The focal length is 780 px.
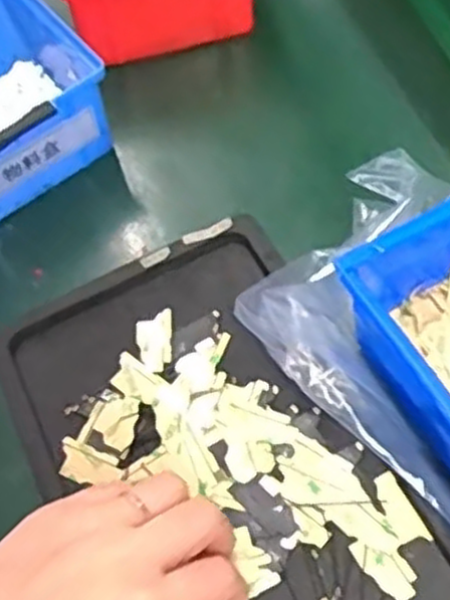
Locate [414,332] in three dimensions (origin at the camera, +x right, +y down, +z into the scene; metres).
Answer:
(0.090, 0.016, 0.380)

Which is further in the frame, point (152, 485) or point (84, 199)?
point (84, 199)

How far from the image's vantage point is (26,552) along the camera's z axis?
0.282 meters

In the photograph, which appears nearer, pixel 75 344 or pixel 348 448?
pixel 348 448

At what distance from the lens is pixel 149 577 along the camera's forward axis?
0.281 m

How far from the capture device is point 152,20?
19.77 inches

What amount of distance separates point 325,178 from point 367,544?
0.689 feet

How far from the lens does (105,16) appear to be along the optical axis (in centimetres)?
48.9

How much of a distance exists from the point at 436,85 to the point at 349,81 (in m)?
0.056

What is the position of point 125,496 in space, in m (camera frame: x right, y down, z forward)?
(-0.040, 0.078, 0.306)

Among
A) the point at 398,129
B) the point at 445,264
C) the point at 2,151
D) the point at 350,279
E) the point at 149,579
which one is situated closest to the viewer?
the point at 149,579

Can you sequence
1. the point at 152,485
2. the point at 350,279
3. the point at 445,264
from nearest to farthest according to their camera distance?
the point at 152,485, the point at 350,279, the point at 445,264

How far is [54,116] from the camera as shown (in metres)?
0.434

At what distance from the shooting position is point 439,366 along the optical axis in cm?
36.5

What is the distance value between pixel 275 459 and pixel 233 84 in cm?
26.0

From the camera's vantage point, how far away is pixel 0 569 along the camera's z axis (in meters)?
0.278

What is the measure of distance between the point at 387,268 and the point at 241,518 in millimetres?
128

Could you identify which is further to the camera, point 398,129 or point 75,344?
point 398,129

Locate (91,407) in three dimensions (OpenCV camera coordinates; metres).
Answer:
(-0.066, 0.053, 0.381)

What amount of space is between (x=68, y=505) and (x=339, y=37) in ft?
1.196

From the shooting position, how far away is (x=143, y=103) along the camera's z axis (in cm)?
52.8

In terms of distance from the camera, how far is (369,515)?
345mm

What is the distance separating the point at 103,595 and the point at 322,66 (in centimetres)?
36.4
